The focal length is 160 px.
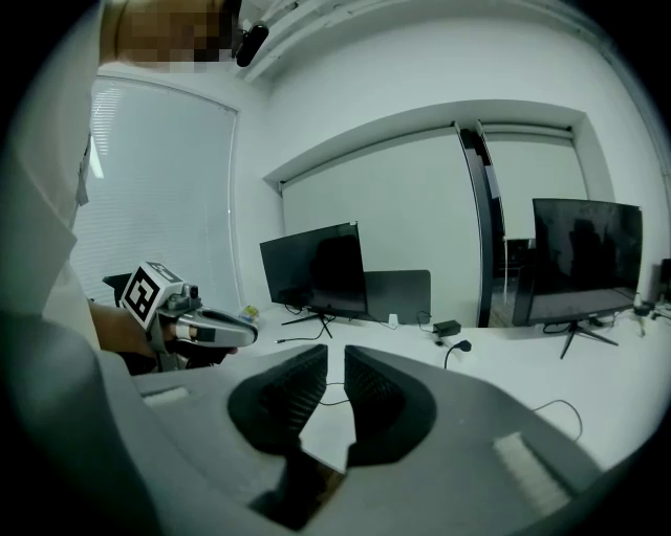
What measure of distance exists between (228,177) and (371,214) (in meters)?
1.027

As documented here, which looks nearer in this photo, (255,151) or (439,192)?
(439,192)

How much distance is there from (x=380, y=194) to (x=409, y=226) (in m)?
0.248

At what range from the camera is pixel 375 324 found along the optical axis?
2.367 ft

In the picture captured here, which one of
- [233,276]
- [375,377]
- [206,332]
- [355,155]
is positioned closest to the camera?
[375,377]

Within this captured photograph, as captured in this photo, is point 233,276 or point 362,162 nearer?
point 362,162

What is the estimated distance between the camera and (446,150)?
0.613m

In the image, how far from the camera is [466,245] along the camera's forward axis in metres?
0.644

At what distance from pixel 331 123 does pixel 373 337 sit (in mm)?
1187

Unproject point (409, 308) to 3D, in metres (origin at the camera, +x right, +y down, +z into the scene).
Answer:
(0.317, 0.180, 0.632)

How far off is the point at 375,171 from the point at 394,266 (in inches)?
22.12

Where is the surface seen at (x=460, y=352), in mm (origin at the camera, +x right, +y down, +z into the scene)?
(413, 284, 403)

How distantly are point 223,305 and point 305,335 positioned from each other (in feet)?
2.020

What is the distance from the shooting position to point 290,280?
793mm

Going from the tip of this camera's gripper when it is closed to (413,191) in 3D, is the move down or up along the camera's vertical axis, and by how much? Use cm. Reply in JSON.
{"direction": "up", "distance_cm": 45.2}

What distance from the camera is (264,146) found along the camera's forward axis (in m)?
1.096

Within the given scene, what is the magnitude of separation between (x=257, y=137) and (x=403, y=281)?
1.548 m

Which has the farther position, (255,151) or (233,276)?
(255,151)

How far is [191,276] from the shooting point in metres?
0.722

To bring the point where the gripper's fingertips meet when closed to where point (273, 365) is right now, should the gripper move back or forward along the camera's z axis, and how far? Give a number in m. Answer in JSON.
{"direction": "back", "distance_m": 0.040}

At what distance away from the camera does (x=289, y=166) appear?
39.85 inches

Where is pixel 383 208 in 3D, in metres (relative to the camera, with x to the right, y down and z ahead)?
(0.264, -0.322, 0.829)

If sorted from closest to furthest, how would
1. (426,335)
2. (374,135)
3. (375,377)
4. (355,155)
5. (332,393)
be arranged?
(375,377) < (332,393) < (426,335) < (374,135) < (355,155)

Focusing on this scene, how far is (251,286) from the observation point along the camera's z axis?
1.019 meters

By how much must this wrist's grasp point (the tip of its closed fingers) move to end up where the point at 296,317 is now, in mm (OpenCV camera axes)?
(-230, 253, 797)

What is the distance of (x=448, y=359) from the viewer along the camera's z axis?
1.287 ft

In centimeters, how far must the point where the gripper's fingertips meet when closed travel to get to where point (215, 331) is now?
15.4
